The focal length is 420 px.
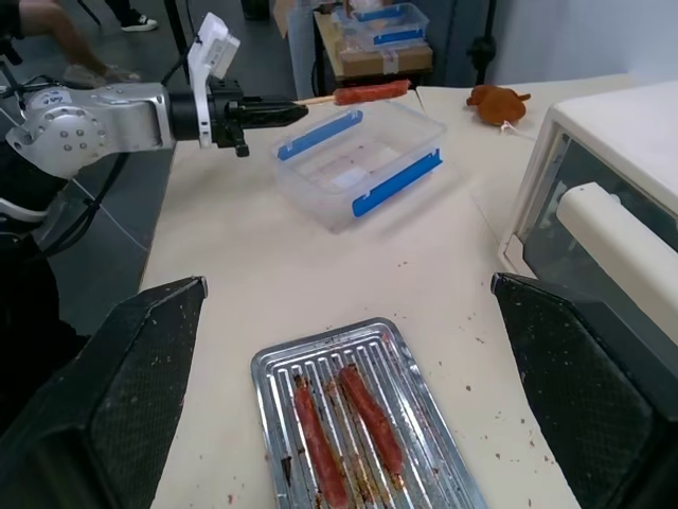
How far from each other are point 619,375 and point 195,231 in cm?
50.8

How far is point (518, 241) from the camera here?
40.8 centimetres

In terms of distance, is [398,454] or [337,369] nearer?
[398,454]

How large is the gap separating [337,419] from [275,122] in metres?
0.31

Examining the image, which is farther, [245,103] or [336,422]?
[245,103]

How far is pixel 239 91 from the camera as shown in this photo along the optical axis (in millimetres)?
435

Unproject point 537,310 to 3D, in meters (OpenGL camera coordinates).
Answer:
(0.041, -0.011, -0.083)

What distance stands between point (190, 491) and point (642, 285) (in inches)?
13.30

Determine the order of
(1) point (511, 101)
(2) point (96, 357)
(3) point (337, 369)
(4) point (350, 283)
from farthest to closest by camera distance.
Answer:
(1) point (511, 101), (4) point (350, 283), (3) point (337, 369), (2) point (96, 357)

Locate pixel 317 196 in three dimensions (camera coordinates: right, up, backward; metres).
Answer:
(-0.015, 0.068, -0.488)

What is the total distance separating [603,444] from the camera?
6.4 cm

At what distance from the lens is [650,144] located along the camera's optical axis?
27.3 centimetres

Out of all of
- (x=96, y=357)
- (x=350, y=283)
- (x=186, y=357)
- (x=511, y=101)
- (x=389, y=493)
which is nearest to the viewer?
(x=96, y=357)

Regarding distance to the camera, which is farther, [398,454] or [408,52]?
[408,52]

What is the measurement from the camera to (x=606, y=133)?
0.946 ft

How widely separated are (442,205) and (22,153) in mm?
442

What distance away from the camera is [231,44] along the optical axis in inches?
15.95

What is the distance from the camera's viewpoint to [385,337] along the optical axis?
393 mm

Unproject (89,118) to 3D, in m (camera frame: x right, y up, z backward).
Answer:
(-0.208, 0.119, -0.361)

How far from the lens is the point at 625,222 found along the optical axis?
248 mm

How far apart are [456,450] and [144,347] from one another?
0.30 meters

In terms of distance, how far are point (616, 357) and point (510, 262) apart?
0.39 meters

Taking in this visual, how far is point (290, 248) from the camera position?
1.617 ft
